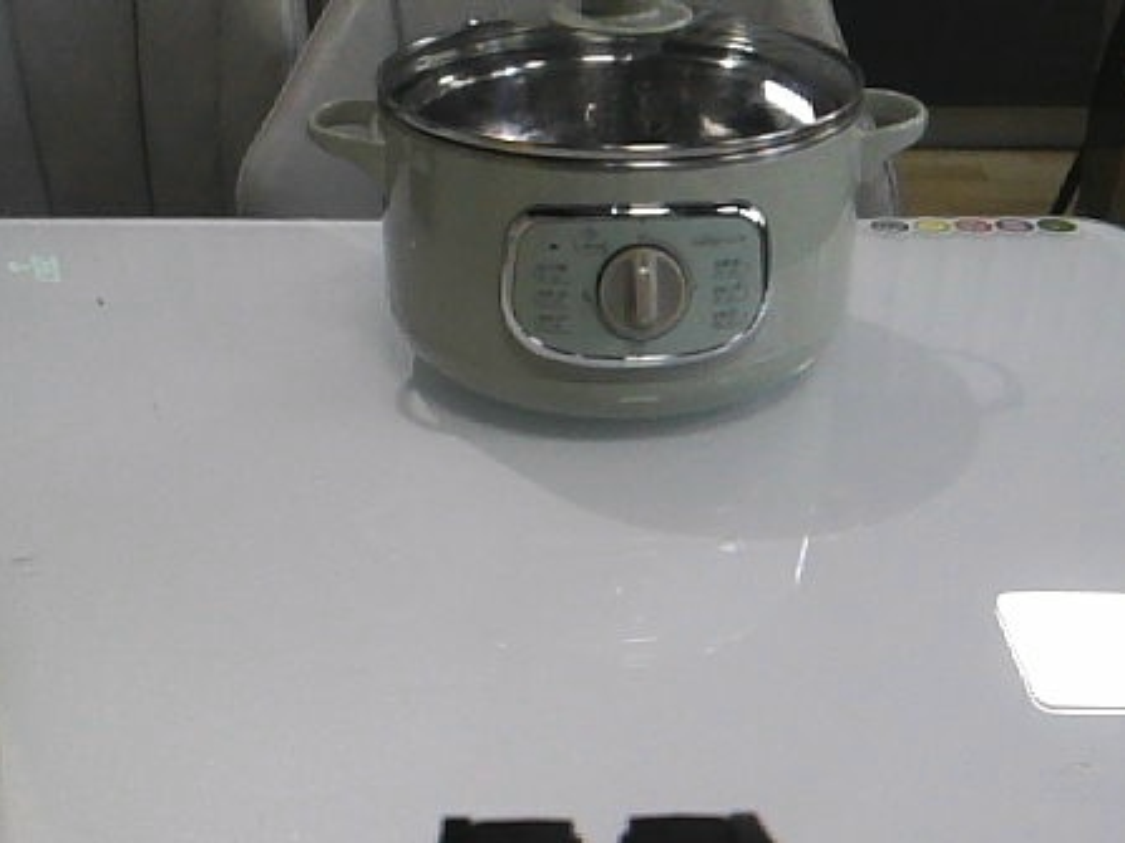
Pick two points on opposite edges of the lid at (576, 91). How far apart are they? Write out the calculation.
Physical size ≈ 23.3 cm
Endpoints: (381, 98), (861, 82)
Apparent size = √((861 − 381)² + (98 − 82)²) = 480 px
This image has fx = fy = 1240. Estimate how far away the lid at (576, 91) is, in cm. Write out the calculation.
Distance from the camera = focal length × physical size / apparent size = 1240 × 23.3 / 480 = 60.2 cm
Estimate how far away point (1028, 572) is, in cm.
52.5
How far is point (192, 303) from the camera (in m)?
0.740
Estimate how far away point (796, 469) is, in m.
0.592
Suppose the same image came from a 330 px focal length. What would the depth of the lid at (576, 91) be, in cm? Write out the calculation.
Distance from the camera = focal length × physical size / apparent size = 330 × 23.3 / 480 = 16.0 cm
